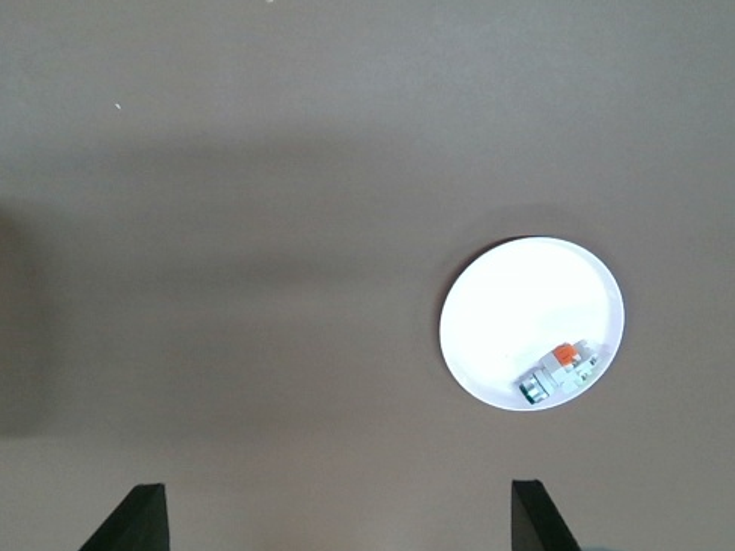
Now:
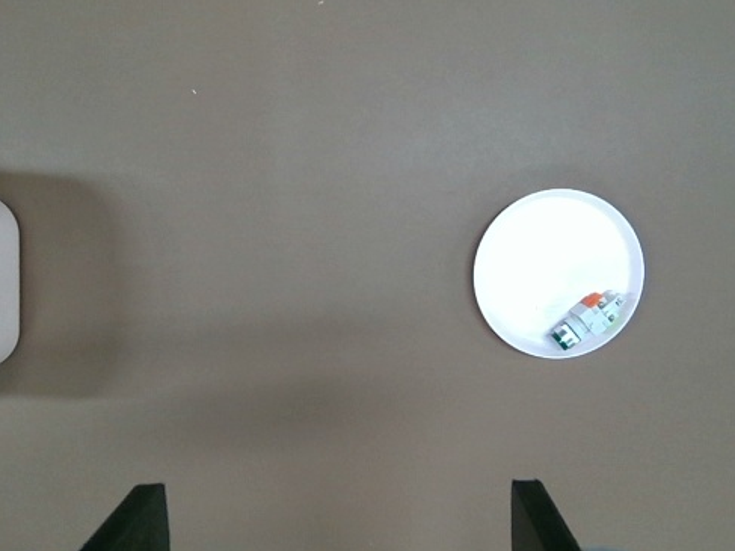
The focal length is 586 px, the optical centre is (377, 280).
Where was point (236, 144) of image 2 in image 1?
[170, 169]
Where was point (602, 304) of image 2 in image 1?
[576, 362]
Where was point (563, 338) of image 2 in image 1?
[530, 392]
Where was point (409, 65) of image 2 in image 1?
[376, 83]
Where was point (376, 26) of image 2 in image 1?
[337, 32]
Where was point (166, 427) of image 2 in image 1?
[107, 466]
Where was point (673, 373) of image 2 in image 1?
[641, 421]
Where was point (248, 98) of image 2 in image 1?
[182, 115]
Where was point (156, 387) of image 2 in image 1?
[93, 427]
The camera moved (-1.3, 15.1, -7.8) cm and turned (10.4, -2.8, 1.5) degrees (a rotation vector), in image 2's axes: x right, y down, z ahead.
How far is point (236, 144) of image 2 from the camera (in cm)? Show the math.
Match in image 1: (170, 169)
Lens distortion: small
Without the rotation = (170, 169) rotated by (-10.4, 2.8, -1.5) degrees = (203, 282)
Parallax in y = 282 - 144 = 138 px
Pixels from centre = 282 - 280 = 2 px
Depth = (focal length × move down - pixels from centre × move ahead) / parallax = (586 × 15.1 - 2 × (-7.8)) / 138 = (8848.6 - (-15.6)) / 138 = 8864.2 / 138 = 64.2 cm
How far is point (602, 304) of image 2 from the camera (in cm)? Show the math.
Match in image 1: (576, 362)
Lens distortion: small
Without the rotation = (576, 362) rotated by (-10.4, 2.8, -1.5) degrees = (622, 471)
Parallax in y = 471 - 304 = 167 px
Pixels from centre = 471 - 280 = 191 px
Depth = (focal length × move down - pixels from centre × move ahead) / parallax = (586 × 15.1 - 191 × (-7.8)) / 167 = (8848.6 - (-1489.8)) / 167 = 10338.4 / 167 = 61.9 cm
